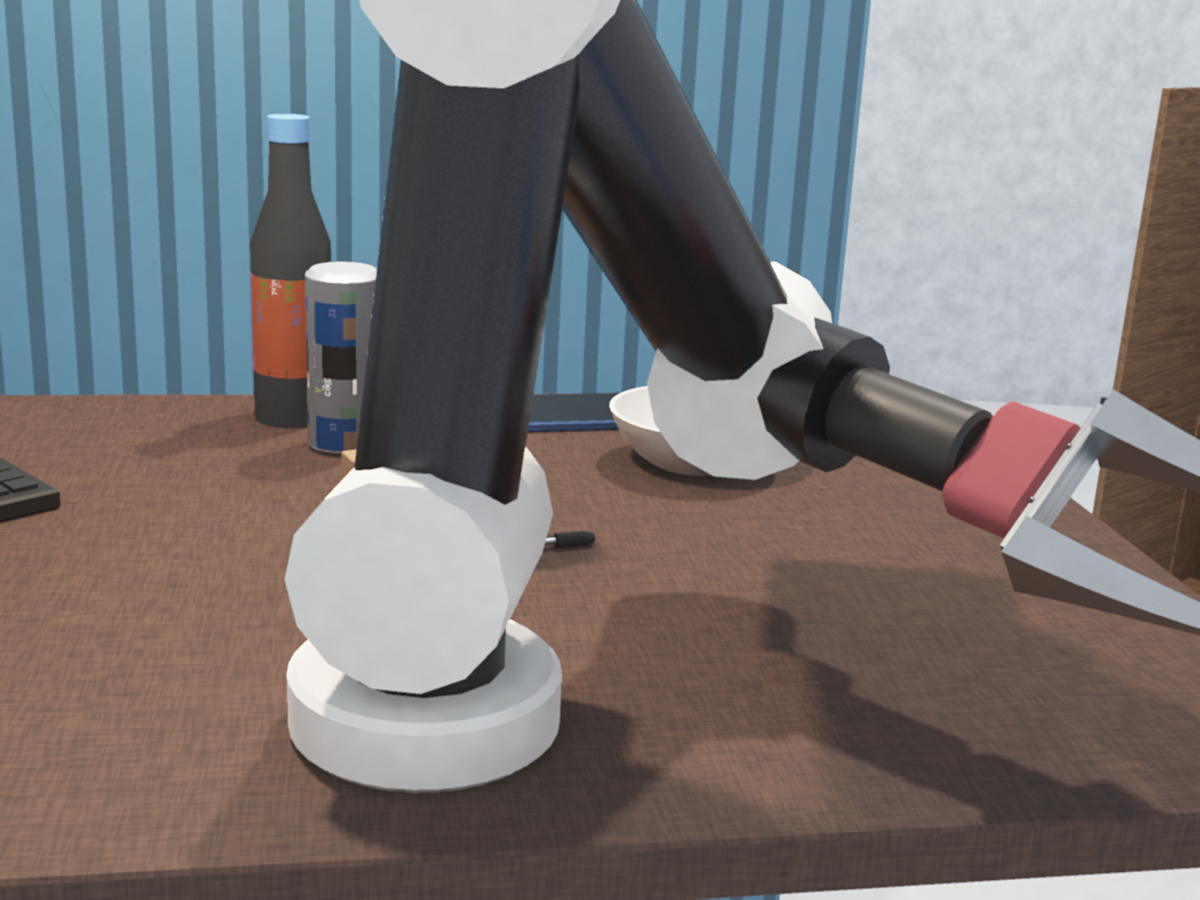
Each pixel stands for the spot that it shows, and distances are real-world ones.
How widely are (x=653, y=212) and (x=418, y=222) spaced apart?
122mm

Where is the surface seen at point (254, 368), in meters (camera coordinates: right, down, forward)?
(-0.265, -0.062, 1.141)

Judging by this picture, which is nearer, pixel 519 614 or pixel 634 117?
pixel 634 117

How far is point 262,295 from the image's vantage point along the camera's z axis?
1.111m

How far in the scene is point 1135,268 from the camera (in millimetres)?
2371

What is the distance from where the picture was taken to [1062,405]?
465.6 centimetres

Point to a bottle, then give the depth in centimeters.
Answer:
(282, 275), 110.1 centimeters

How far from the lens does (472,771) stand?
0.662 m

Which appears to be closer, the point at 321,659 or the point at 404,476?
the point at 404,476

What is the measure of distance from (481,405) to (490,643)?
0.103 m

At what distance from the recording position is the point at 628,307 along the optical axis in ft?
2.497

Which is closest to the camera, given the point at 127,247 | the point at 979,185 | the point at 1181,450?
the point at 1181,450

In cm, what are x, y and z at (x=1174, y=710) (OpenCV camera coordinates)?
(29.8, 13.5, 77.2)

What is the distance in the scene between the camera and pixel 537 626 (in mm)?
830

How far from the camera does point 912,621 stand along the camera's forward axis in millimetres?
860

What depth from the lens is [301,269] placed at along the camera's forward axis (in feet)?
3.616

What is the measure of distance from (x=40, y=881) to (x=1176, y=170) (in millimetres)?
2179

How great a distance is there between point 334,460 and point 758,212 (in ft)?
2.127

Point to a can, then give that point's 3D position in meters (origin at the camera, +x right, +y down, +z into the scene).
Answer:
(336, 351), at (-0.187, -0.070, 1.054)
